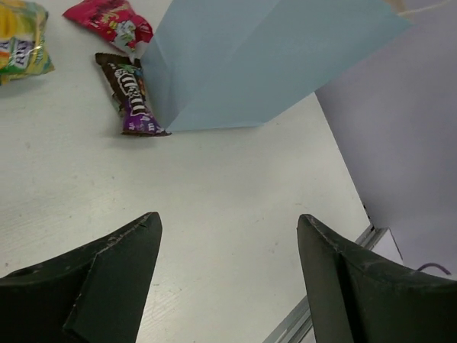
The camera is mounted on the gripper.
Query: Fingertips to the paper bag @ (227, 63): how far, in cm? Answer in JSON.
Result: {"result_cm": 20.8}
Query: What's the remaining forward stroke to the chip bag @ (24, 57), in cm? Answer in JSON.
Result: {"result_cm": 18.1}
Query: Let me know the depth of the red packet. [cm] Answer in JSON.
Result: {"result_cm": 37.2}
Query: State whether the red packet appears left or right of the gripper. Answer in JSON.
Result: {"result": "left"}
